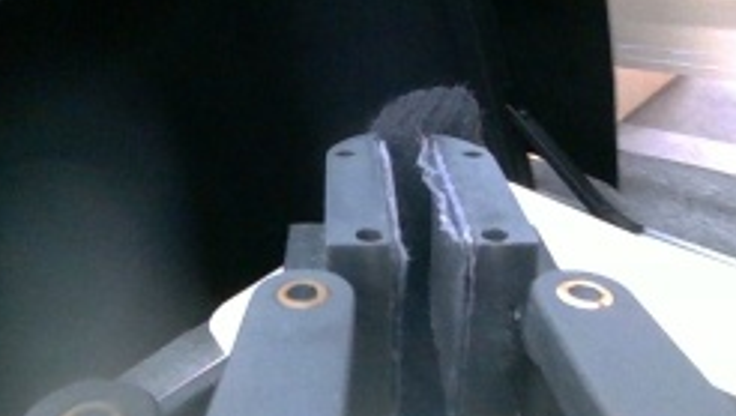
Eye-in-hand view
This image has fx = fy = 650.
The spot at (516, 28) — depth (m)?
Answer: 1.54 metres
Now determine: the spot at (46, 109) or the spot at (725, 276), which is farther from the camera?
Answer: The spot at (46, 109)
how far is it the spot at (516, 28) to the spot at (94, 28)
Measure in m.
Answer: 0.95 metres
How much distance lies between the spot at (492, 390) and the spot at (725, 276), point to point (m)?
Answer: 0.55 metres
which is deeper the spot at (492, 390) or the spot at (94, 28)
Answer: The spot at (94, 28)
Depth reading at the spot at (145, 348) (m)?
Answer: 1.50 metres
